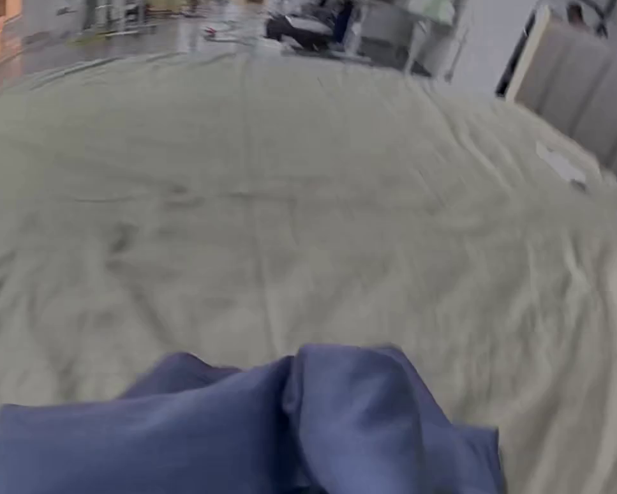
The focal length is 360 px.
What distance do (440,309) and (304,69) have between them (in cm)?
65.8

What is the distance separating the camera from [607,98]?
2.068 feet

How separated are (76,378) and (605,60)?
107.8cm

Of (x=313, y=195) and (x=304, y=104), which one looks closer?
(x=313, y=195)

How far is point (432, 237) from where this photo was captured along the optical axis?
324 mm

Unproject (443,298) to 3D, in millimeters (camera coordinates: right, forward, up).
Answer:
(103, 263, -37)

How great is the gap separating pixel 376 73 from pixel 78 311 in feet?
2.81

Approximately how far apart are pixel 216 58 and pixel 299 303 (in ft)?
2.42

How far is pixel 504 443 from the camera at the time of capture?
0.560 feet

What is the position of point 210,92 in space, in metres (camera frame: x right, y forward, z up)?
(-0.160, 0.549, 0.250)

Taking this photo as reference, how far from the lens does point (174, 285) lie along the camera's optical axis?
9.19 inches

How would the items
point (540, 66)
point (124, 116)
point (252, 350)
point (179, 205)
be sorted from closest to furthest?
point (252, 350)
point (179, 205)
point (124, 116)
point (540, 66)

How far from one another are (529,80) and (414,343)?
1001 millimetres

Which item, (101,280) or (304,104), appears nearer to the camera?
(101,280)

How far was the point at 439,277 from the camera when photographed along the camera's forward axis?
282mm

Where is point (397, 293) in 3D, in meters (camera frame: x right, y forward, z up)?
(0.065, 0.259, -0.033)

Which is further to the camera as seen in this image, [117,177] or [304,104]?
[304,104]

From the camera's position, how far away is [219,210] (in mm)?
303

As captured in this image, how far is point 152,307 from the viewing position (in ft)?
0.71

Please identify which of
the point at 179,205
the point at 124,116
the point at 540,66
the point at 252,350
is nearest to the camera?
the point at 252,350

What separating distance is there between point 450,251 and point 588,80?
0.79 metres

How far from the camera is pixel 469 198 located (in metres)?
0.40

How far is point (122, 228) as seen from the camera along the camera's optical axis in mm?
272
